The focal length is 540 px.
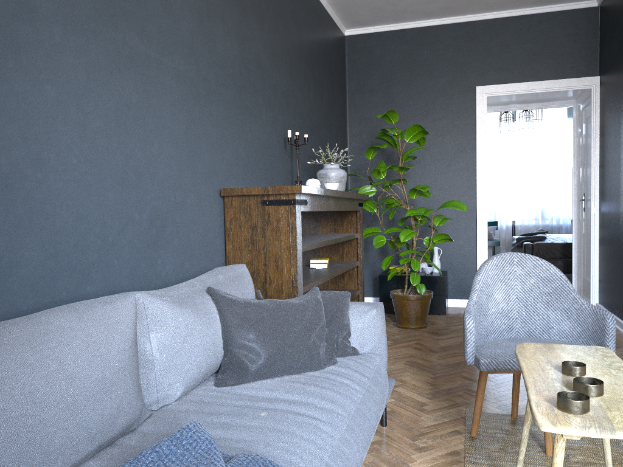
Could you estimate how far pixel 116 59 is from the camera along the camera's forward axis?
2053 mm

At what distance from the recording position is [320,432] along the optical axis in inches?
62.0

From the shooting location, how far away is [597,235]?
5271mm

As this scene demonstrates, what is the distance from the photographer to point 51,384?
121 cm

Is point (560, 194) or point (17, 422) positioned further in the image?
point (560, 194)

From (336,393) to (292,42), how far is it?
9.97 feet

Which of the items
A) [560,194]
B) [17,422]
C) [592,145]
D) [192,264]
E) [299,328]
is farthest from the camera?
[560,194]

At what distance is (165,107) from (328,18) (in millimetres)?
3325

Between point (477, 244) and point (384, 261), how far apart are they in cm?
124

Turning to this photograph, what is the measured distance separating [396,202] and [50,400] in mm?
3910

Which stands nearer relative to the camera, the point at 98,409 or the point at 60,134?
the point at 98,409

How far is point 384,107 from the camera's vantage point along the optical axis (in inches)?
229

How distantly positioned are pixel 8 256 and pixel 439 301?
14.0ft

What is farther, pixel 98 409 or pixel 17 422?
pixel 98 409

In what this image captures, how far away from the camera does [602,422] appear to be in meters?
1.21

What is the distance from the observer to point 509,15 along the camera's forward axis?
17.7 ft

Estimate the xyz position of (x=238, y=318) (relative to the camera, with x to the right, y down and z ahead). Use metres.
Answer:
(-0.26, 0.28, 1.96)

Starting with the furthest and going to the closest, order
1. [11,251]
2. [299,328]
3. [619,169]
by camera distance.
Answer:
[619,169], [299,328], [11,251]

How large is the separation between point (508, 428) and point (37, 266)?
2105 mm

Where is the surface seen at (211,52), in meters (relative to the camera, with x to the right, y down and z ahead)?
(-0.52, -0.99, 2.81)

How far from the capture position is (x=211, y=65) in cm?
281

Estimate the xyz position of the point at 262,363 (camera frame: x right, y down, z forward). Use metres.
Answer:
(-0.17, 0.43, 1.92)

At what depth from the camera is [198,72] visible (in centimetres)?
268
